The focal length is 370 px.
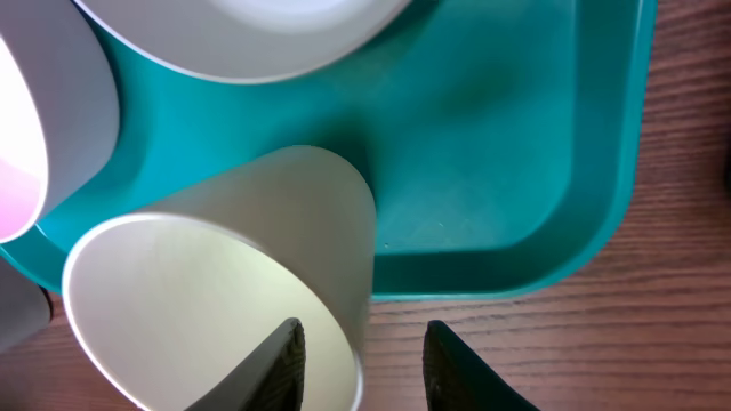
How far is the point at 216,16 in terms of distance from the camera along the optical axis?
0.403ft

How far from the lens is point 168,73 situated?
154 millimetres

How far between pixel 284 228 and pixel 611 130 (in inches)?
4.27

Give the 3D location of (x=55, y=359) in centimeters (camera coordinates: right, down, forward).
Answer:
(-22.2, 11.2, 26.5)

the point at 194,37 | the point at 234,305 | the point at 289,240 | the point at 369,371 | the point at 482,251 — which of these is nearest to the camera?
the point at 289,240

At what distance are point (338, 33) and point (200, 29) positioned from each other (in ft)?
0.144

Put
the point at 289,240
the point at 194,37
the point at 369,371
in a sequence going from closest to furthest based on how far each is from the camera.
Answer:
the point at 289,240 < the point at 194,37 < the point at 369,371

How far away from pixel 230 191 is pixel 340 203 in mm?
37

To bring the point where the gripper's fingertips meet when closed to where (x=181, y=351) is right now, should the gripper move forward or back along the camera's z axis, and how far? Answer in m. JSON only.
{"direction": "forward", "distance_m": 0.022}

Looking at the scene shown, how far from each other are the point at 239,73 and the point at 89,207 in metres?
0.149

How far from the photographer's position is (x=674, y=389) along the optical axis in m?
0.171

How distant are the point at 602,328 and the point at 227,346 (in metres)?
0.159

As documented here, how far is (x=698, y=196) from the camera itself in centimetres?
13.4

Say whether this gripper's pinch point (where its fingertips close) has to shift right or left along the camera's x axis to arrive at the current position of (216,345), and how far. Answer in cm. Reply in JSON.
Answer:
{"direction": "left", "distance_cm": 4.9}

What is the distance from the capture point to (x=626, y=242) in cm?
14.7

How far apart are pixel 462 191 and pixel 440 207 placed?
1.1cm

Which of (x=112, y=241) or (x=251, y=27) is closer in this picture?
(x=112, y=241)

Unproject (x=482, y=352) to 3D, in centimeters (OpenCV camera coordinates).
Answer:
(6.0, 7.4, 18.5)

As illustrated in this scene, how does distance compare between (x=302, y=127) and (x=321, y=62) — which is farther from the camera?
(x=302, y=127)

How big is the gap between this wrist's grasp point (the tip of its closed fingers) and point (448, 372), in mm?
30

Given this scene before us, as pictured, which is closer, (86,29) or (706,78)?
(706,78)

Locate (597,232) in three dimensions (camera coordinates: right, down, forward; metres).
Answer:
(0.084, 0.010, 0.131)

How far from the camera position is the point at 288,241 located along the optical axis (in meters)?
0.081

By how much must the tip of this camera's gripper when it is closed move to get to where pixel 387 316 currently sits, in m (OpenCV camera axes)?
(0.013, 0.022, 0.093)

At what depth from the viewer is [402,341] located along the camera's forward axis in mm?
193

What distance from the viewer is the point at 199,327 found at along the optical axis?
12.4cm

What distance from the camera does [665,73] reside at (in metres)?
0.121
